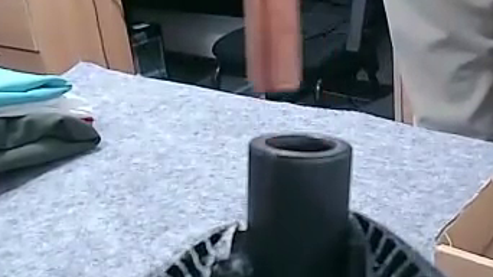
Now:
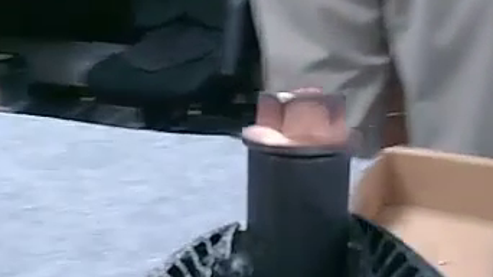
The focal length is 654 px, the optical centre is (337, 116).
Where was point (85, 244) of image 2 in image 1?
[232, 207]
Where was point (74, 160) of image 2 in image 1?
[219, 127]
